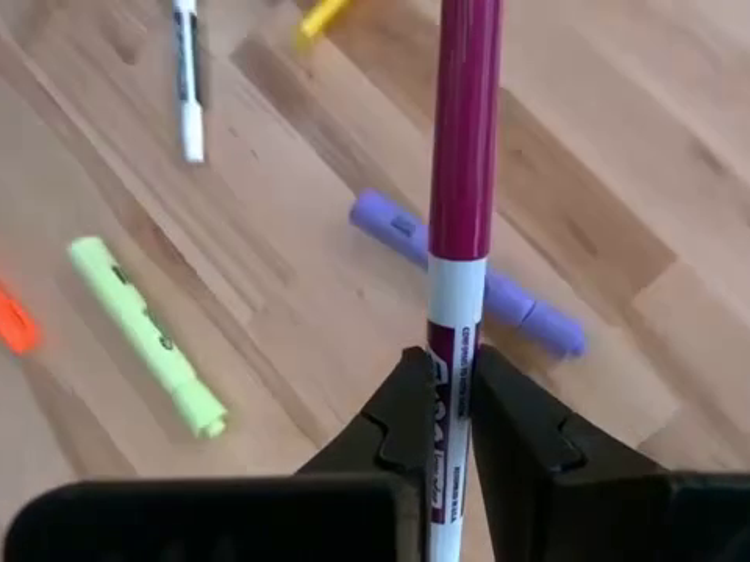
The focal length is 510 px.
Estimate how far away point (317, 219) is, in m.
0.254
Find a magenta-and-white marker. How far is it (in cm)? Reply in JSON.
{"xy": [467, 234], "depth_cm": 8.8}
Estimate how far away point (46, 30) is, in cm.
28.5
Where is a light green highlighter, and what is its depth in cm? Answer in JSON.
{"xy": [200, 408], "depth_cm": 24.4}
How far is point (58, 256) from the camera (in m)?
0.277
